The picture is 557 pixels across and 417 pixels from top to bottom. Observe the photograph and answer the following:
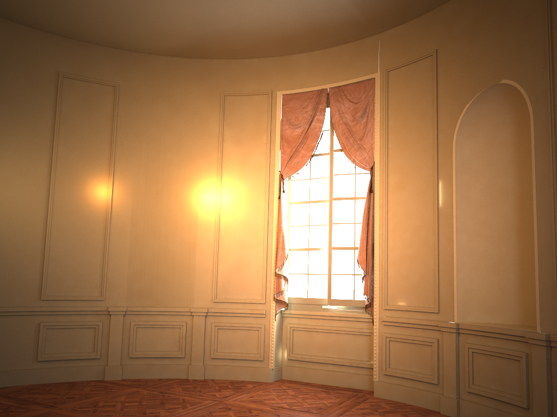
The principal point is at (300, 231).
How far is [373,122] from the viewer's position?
5754 millimetres

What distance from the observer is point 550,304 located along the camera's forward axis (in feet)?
12.4

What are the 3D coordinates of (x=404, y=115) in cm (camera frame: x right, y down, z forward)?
(118, -131, 546)

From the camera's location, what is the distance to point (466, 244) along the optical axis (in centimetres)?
485

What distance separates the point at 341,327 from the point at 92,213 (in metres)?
3.43

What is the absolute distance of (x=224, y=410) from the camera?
466cm

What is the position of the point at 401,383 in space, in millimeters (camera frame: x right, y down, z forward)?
(1078, 1645, 5182)

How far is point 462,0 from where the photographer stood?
4973 mm

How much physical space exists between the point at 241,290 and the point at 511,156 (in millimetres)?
3534

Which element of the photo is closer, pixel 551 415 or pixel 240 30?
pixel 551 415

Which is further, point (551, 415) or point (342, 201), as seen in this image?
point (342, 201)

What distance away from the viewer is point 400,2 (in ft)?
17.0

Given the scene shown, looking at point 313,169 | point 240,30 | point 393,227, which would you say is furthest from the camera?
point 313,169

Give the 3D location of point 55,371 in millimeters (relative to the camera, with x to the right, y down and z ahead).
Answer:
(-2898, 1670, 5705)

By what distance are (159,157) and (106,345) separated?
8.16 feet

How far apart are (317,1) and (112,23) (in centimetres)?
247

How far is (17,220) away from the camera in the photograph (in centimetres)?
563

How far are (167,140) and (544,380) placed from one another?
5.13m

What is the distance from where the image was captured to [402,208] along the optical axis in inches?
211

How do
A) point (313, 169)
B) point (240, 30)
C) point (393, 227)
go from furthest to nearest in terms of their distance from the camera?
point (313, 169)
point (240, 30)
point (393, 227)

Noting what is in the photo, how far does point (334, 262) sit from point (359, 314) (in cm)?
70

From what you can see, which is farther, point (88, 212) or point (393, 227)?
point (88, 212)

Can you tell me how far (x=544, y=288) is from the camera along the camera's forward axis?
12.7ft
